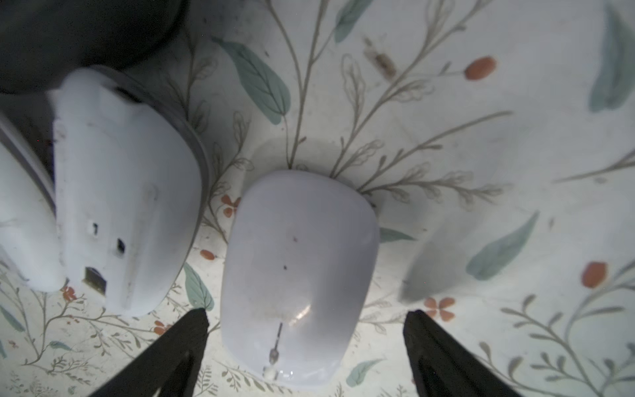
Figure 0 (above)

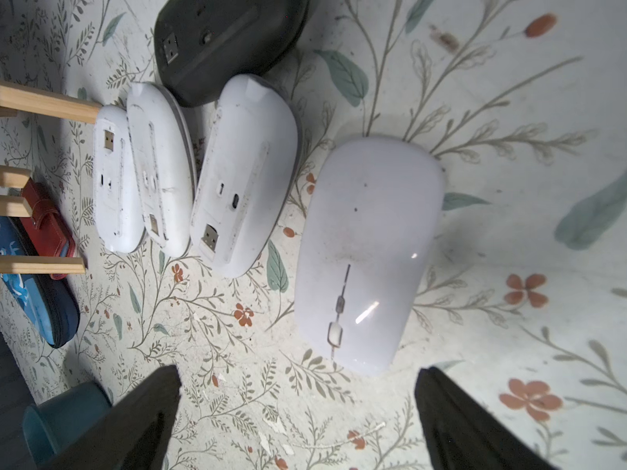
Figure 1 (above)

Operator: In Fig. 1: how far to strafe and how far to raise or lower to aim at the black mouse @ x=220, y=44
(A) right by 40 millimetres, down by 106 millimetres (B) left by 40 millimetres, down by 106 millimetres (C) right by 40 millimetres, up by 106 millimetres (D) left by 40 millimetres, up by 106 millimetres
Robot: D
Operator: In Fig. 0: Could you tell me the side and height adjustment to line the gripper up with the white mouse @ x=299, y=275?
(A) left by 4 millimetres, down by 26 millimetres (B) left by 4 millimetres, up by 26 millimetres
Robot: B
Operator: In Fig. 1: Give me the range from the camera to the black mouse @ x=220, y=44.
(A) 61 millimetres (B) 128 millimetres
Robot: B
